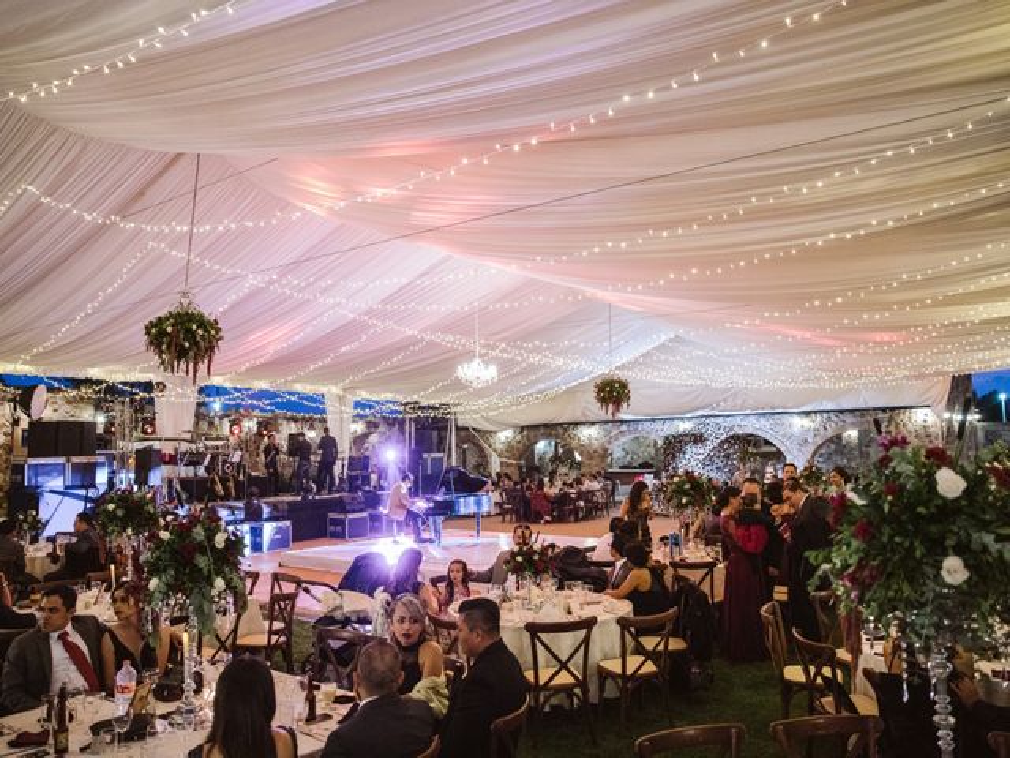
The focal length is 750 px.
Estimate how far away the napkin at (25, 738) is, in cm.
299.0
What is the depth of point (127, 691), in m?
3.26
